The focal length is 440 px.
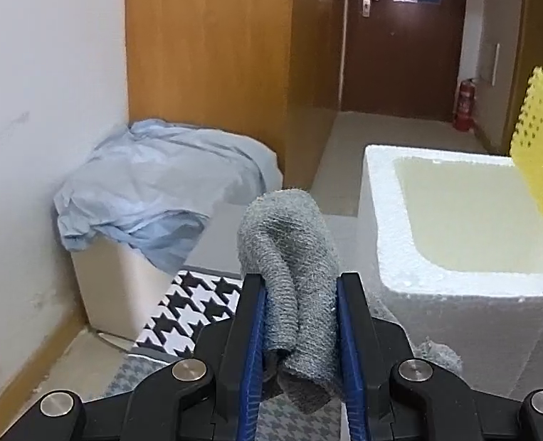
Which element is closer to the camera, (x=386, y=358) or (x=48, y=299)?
(x=386, y=358)

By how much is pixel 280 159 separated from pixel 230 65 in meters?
0.357

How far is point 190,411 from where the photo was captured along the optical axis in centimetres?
7.8

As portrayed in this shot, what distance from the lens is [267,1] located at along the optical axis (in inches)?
48.39

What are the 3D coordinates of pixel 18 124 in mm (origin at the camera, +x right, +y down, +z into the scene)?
(-651, -225, 964)

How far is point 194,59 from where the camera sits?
4.490 feet

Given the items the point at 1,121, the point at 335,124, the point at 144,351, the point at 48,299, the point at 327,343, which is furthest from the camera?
the point at 335,124

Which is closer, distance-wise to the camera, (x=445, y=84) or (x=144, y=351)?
(x=144, y=351)

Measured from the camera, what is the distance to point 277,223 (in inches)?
5.01

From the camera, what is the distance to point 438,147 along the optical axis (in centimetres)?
303.3

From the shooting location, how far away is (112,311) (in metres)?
1.269

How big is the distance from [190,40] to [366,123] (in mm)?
2420

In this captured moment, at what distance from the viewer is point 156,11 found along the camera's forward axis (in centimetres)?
131.4

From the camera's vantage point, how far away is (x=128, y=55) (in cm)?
140.9

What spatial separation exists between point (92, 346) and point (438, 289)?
53.97 inches

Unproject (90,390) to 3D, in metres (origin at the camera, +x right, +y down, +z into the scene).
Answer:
(-0.535, 0.512, 1.151)

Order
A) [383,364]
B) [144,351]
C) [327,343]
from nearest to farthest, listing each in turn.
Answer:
[383,364], [327,343], [144,351]

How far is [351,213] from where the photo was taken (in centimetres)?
212.5

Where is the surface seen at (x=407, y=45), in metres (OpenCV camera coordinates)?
(1.174, -1.501, 3.447)

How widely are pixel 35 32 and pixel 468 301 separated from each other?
1.167 metres

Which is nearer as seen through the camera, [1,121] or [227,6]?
[1,121]

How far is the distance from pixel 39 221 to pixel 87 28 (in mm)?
587

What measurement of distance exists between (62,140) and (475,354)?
1.247 meters
